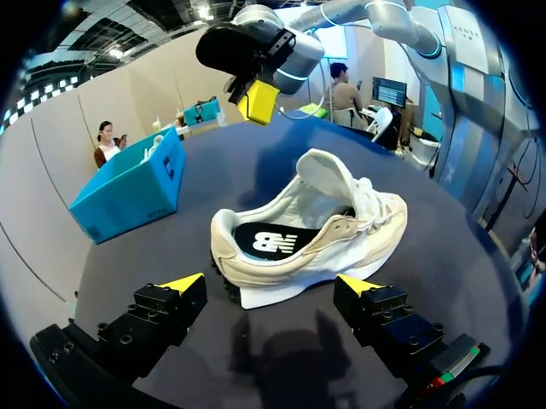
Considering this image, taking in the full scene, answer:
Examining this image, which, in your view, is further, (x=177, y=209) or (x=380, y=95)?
(x=380, y=95)

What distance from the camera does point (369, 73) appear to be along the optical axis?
1.75 meters

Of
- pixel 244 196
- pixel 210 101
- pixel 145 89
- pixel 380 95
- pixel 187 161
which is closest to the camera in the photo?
pixel 244 196

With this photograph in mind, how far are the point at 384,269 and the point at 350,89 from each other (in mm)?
1884

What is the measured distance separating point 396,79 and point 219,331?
314.5 centimetres

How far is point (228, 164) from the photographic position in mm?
513

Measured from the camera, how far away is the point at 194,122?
1410mm

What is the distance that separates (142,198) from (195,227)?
0.482 ft

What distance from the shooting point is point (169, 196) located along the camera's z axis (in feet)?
1.18

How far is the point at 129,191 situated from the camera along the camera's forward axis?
0.30 metres

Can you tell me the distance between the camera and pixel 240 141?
64.8cm

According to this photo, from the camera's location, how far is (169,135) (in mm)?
459

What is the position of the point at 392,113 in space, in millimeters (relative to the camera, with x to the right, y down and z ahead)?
(1608, -1261, 1740)

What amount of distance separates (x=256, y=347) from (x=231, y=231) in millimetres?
142

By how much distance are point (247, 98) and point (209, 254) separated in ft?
0.77

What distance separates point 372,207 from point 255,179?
0.963 ft

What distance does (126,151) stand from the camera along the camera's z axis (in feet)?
1.69

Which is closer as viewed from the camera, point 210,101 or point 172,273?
point 172,273

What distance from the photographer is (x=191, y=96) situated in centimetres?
182.3

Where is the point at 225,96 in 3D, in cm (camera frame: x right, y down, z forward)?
(-57.5, -141.4, 190.5)

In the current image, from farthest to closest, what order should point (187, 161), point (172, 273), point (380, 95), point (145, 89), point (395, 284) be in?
point (380, 95) → point (145, 89) → point (187, 161) → point (172, 273) → point (395, 284)

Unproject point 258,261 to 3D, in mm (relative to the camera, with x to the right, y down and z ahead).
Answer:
(-12, 48, 160)

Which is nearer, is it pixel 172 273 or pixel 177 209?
pixel 172 273
